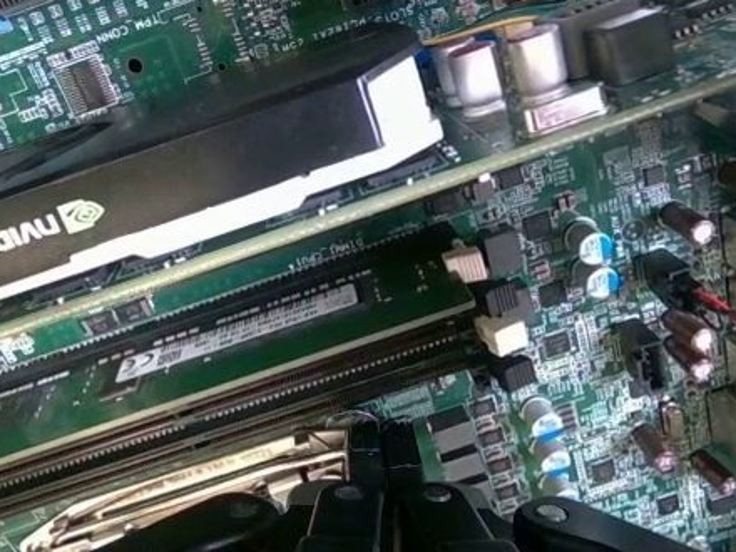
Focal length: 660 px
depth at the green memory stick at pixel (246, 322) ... 14 cm
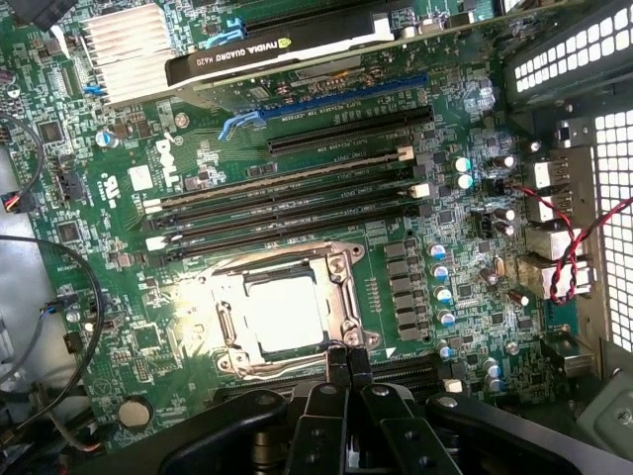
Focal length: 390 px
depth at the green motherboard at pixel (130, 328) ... 24 cm
